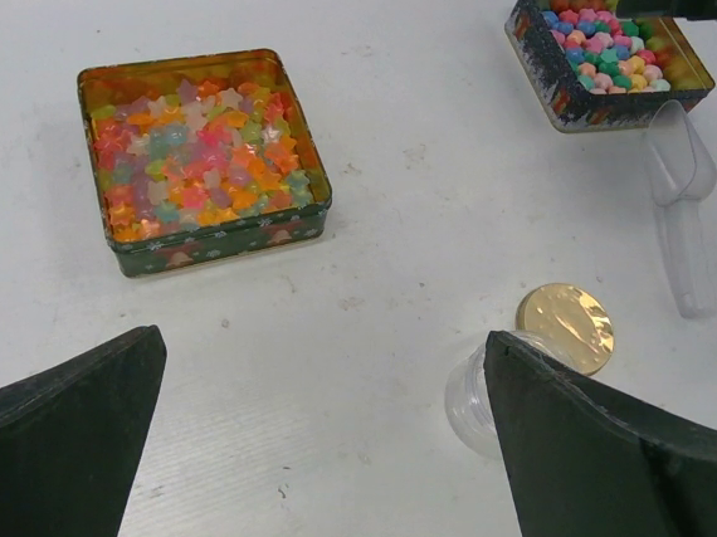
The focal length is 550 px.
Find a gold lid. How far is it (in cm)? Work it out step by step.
Location: (561, 315)
Edge pixels: (530, 294), (612, 353)
Span in the image = √((612 − 530)² + (353 − 294)²) = 101 px
Physical span ≈ 8.3 cm
Depth = focal length × physical span ÷ span in the image = 550 × 8.3 ÷ 101 = 45.2 cm
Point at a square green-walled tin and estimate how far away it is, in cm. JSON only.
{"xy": [112, 86], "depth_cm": 45.6}
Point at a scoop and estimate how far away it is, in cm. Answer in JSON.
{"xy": [679, 165], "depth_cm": 53.1}
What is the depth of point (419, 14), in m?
0.62
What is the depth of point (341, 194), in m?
0.49
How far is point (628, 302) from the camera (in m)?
0.49
